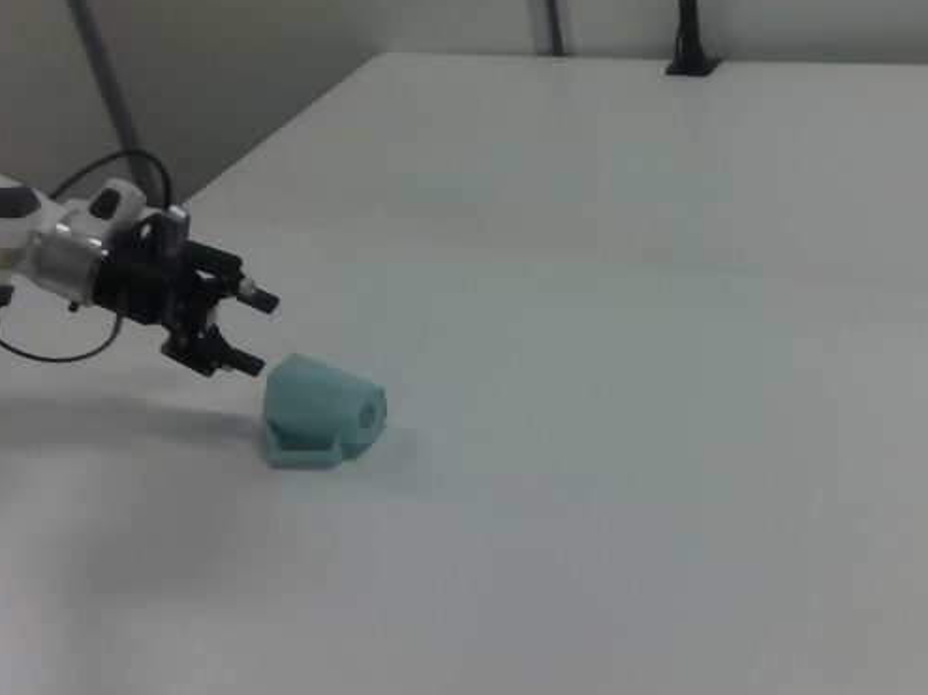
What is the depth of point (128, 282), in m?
1.11
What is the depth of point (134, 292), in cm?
111.5
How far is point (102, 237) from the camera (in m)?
1.12
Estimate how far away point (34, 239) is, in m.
1.10
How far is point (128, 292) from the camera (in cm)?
111.6
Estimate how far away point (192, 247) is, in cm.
111.2
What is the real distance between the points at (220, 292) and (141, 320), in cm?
9.1
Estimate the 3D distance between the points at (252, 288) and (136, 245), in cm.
13.0
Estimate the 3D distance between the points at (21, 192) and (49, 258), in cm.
7.4
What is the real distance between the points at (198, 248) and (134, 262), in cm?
6.7
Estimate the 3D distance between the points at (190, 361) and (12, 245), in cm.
21.6
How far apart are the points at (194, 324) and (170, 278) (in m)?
0.06
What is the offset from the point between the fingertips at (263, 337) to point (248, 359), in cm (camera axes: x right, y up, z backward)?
-2.2, -2.4, -2.9
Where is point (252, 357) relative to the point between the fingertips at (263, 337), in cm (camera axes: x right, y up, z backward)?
-1.9, -2.2, -3.3
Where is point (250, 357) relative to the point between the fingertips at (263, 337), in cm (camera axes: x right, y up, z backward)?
-2.1, -2.2, -3.2
